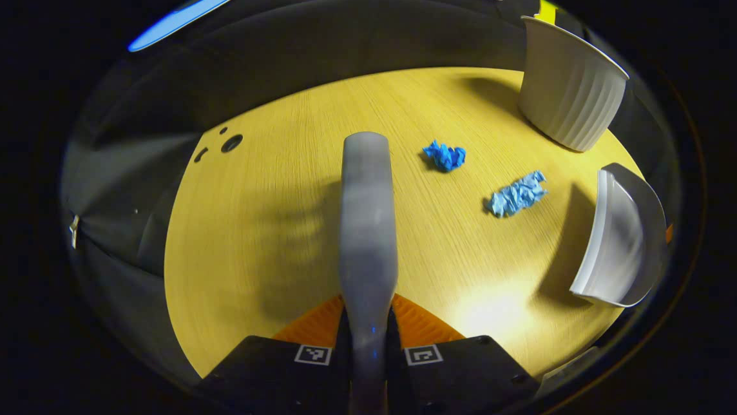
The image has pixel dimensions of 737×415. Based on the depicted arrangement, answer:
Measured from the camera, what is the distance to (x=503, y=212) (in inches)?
8.17

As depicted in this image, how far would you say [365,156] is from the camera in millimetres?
136

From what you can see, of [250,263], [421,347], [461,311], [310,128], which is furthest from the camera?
[310,128]

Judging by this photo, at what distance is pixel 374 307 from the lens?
0.10 m

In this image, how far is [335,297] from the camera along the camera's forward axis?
5.21 inches

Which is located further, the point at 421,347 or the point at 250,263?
the point at 250,263

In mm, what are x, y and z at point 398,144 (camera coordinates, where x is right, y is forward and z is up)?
(42, 274, 100)

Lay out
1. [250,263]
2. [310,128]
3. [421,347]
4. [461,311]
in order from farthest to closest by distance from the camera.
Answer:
[310,128]
[250,263]
[461,311]
[421,347]

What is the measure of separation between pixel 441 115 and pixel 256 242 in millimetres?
354

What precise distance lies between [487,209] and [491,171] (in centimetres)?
6.7

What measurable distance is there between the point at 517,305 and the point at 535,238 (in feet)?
0.31

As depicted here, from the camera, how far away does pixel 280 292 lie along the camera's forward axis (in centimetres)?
19.4

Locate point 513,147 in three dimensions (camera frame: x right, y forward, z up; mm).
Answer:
(226, 251, 106)

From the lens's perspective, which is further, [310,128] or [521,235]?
[310,128]

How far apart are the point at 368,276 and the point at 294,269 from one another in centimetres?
13.3

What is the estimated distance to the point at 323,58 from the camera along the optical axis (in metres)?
0.30

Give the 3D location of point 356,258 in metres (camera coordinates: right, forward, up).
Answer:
(-0.006, 0.109, -0.032)

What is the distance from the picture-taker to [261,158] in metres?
0.30

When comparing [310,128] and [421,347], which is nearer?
[421,347]

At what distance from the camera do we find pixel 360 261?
4.26 inches

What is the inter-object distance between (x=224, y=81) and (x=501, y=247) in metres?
0.55

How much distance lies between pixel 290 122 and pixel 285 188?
6.72 inches

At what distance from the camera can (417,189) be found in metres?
0.24
